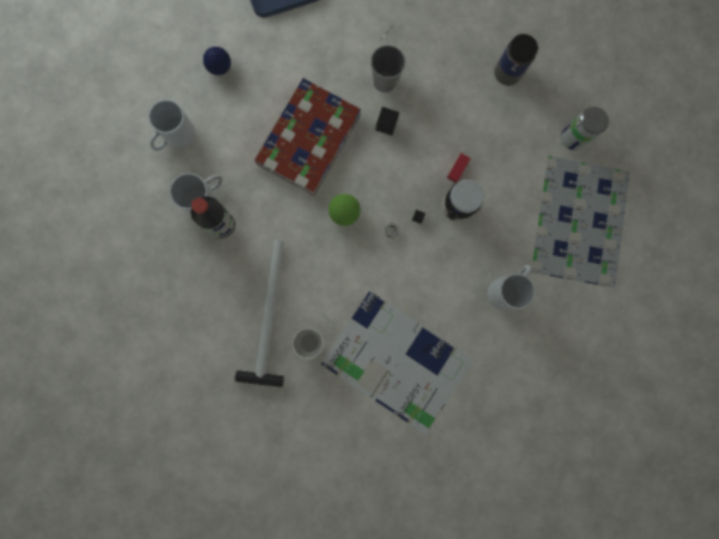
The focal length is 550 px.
The distance separating the hammer @ x=267, y=328 and the mug @ x=168, y=120 is roughly 1.8 feet.
The depth at the cup @ x=386, y=67 is 4.4 feet.
From where the picture was taken, the spot at x=516, y=301 is about 4.3 feet away.
The camera's distance to the mug @ x=168, y=120 comes out to 4.4 feet.
The 3D distance between the book @ x=308, y=136 and the cup @ x=386, y=67 comes to 0.9 feet.
A straight line from the spot at x=557, y=215 to the spot at x=274, y=198 would be 2.3 feet long.
